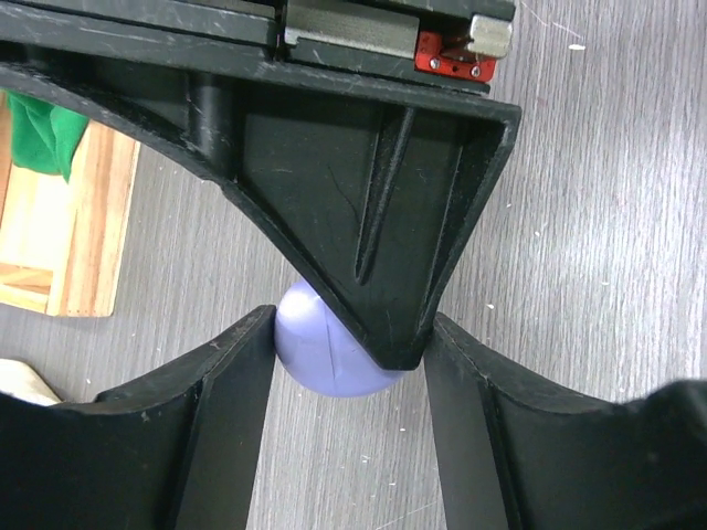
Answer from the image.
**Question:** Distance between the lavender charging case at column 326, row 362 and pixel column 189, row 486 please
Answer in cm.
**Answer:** 6.4 centimeters

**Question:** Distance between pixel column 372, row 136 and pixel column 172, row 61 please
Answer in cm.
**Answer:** 4.3 centimeters

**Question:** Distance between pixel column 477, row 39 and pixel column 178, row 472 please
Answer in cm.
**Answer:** 9.4 centimeters

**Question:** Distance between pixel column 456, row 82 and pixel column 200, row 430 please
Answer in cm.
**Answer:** 8.6 centimeters

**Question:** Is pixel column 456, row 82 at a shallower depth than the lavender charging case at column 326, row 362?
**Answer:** yes

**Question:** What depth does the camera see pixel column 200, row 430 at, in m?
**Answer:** 0.079 meters

